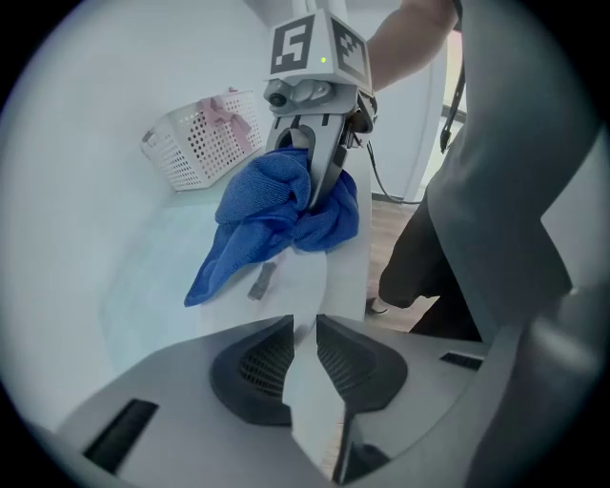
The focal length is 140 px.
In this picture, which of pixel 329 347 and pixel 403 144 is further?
pixel 403 144

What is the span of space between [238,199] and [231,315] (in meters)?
0.12

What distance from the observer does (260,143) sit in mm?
421

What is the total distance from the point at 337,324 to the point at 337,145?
0.471 feet

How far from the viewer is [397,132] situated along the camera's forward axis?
848 mm

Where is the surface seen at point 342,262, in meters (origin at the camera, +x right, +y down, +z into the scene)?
(0.043, 0.020, 0.158)

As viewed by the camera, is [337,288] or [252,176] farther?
[337,288]

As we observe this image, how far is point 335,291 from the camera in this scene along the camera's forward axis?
141mm

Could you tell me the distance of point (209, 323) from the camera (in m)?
0.14

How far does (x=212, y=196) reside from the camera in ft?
1.01

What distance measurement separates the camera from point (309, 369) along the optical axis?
0.338 ft

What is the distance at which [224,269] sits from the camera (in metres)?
0.13

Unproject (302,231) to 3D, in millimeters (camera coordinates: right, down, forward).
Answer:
(-2, -12, 131)

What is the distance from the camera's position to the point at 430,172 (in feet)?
3.57

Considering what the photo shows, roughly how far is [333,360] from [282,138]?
0.710 feet

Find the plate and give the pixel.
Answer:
[308,281]

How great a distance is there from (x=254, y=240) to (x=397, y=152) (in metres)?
1.42

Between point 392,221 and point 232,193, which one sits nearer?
point 232,193
